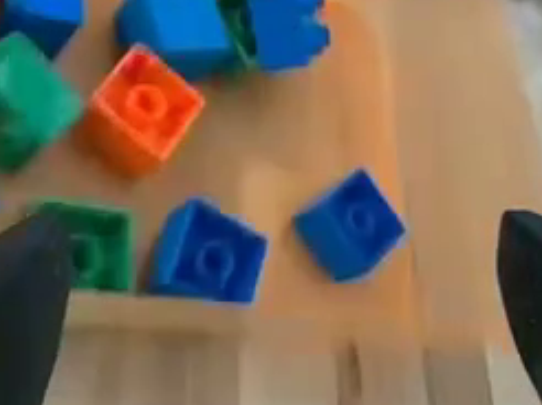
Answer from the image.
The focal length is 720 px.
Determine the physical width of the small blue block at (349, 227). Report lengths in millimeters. 35 millimetres
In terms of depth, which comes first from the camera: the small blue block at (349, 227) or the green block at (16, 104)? the green block
